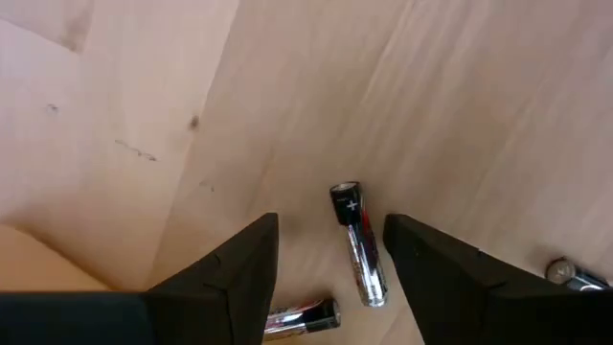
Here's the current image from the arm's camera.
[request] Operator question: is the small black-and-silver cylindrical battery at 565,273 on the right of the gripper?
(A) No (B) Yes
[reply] (B)
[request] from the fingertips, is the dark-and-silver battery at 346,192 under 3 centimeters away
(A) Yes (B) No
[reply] (A)
